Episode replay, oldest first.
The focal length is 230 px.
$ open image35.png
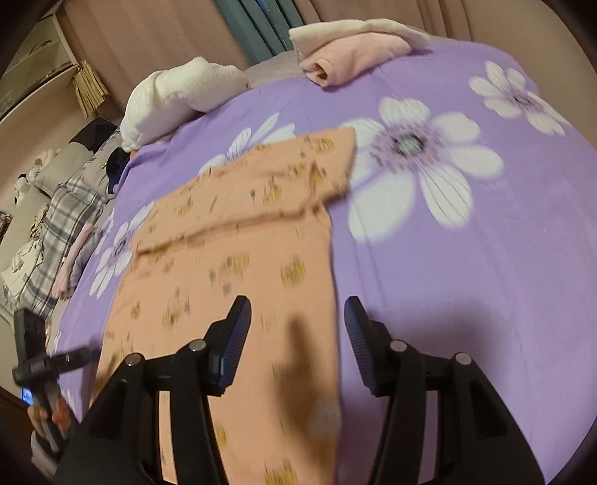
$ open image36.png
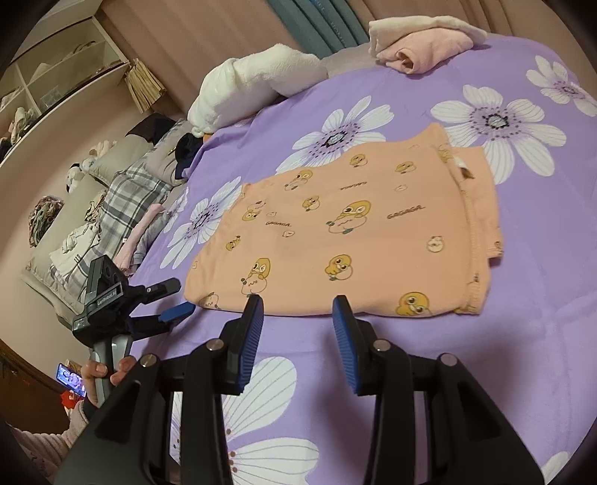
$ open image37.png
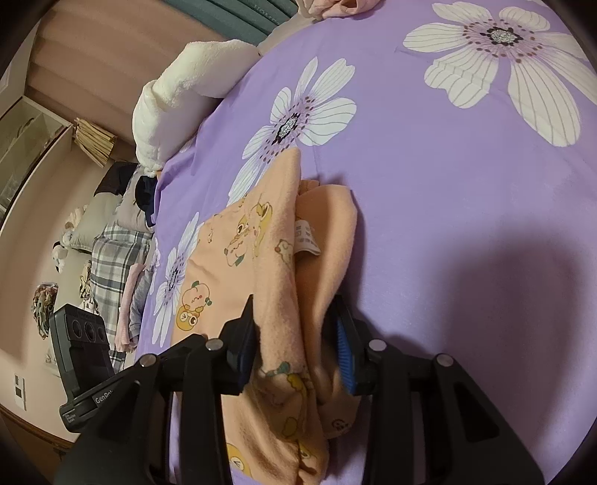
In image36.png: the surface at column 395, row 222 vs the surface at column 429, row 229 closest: The surface at column 429, row 229
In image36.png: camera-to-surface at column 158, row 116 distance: 1257 millimetres
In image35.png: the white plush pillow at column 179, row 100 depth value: 432 millimetres
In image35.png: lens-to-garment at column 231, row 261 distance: 225 millimetres
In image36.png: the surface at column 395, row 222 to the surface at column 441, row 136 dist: 145 millimetres
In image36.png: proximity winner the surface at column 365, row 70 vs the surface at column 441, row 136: The surface at column 441, row 136
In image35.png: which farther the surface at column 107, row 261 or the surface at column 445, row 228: The surface at column 107, row 261
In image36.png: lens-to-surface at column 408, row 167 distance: 226 millimetres
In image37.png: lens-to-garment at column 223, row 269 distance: 186 millimetres
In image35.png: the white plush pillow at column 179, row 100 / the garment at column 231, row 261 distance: 485 millimetres
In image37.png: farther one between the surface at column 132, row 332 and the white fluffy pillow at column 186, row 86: The surface at column 132, row 332
